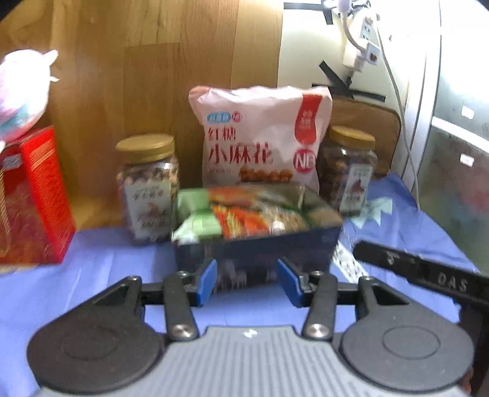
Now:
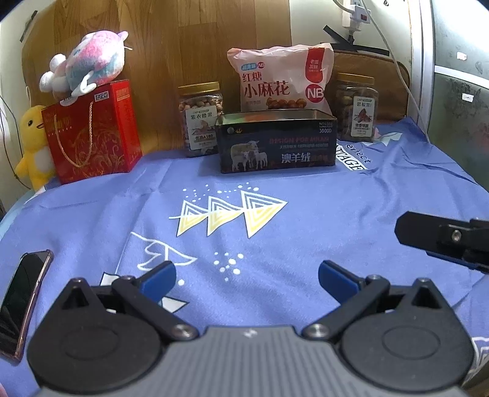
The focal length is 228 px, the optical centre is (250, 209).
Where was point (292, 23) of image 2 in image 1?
[281, 55]
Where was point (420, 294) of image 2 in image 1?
on the gripper
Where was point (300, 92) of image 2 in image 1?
[287, 161]
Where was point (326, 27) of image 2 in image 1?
[323, 64]
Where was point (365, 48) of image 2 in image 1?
[362, 93]
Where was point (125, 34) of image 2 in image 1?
[54, 54]
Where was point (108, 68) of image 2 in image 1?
[20, 115]
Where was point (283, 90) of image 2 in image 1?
[265, 157]
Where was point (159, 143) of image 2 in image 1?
[95, 211]
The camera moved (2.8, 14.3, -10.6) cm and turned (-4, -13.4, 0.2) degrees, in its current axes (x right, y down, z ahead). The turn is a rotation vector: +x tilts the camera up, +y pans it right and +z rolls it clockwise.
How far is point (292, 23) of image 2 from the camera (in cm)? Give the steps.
Same point in image 1: (281, 55)
Lens distortion: too large to triangulate
Depth by eye ≈ 39.6 cm
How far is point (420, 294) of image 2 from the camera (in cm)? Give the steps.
Same point in image 1: it moves with the camera, so can't triangulate
Depth by eye ≈ 7.0 cm
